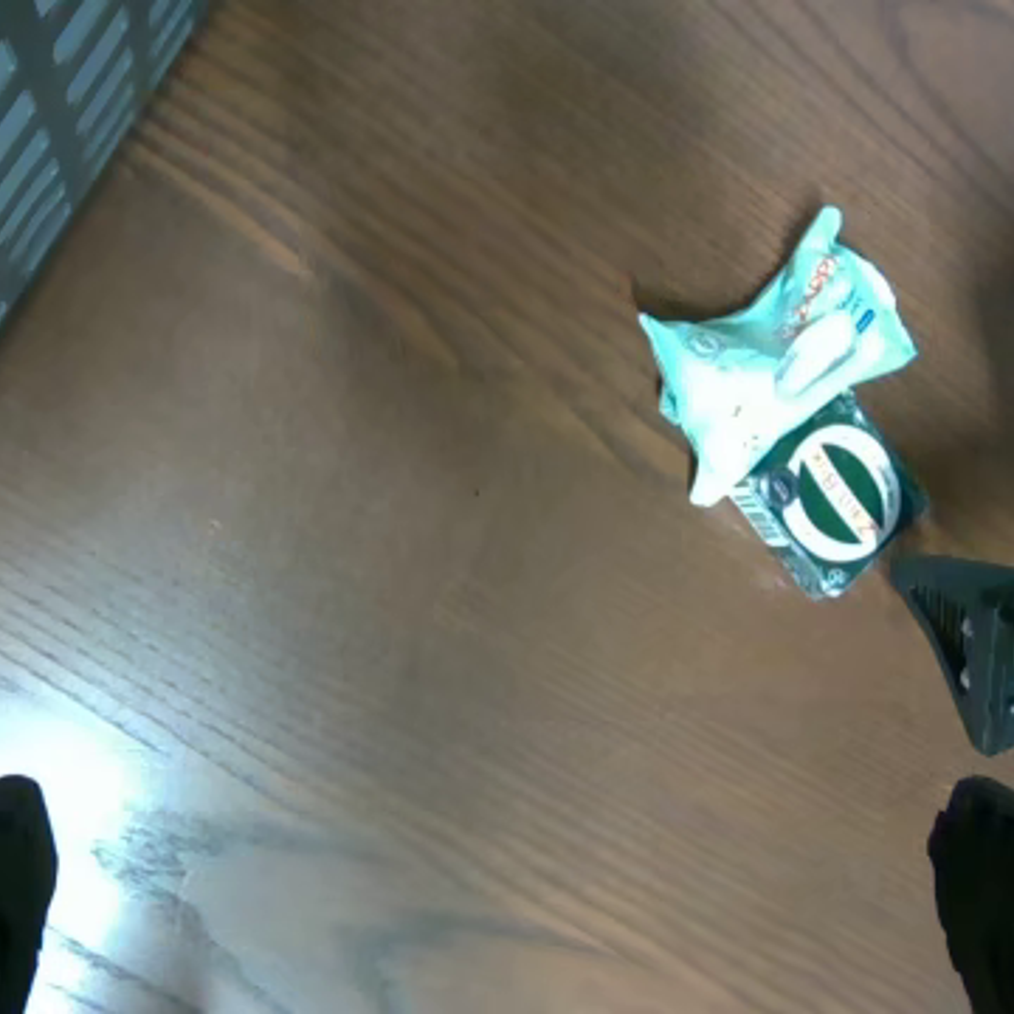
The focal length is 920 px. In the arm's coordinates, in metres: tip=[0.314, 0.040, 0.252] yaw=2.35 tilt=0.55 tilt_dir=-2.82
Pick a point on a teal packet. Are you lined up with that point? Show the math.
Teal packet: pixel (826, 497)
Spot straight below the gripper: (300, 617)
Offset right in the image ≈ 0.210 m
Offset up in the image ≈ 0.050 m
Image right, in the arm's axes = (cos(yaw), sin(yaw)) = (cos(2.35), sin(2.35)) = (-0.703, 0.711)
Image up, in the arm's axes = (-sin(yaw), cos(yaw)) = (-0.711, -0.703)
Move = offset right · image right + offset up · image up = 0.210 · (-0.703, 0.711) + 0.050 · (-0.711, -0.703) = (-0.183, 0.114) m
Goal = tip + move = (0.314, 0.040) + (-0.183, 0.114) = (0.131, 0.154) m
Length of the move = √((-0.183)² + 0.114²) = 0.216 m
Lined up (within 0.02 m)? 0.216 ≥ 0.02, so no
